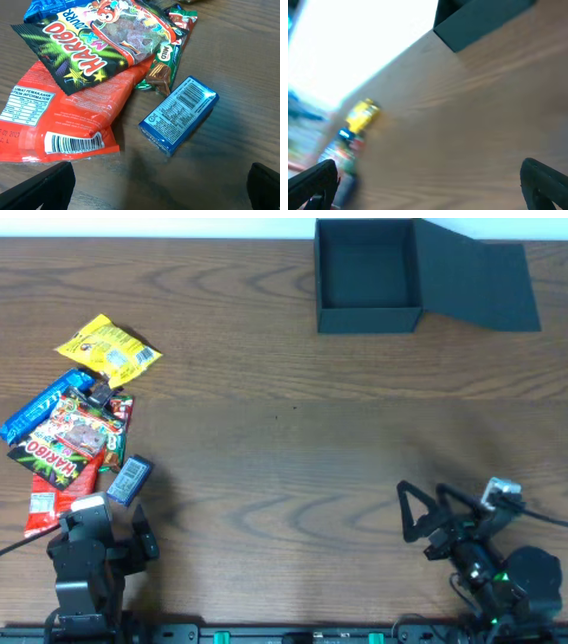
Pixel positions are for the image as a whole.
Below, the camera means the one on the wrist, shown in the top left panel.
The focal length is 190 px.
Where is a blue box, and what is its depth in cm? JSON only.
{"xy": [179, 114], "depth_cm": 17.5}
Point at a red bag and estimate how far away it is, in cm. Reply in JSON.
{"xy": [59, 116], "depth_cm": 14.5}
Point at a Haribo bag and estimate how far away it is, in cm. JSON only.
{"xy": [82, 43], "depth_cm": 19.7}
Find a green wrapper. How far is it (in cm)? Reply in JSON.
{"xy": [164, 64], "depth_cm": 20.5}
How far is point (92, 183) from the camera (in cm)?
16.6
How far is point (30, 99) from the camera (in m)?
0.152
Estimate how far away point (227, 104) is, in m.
0.207
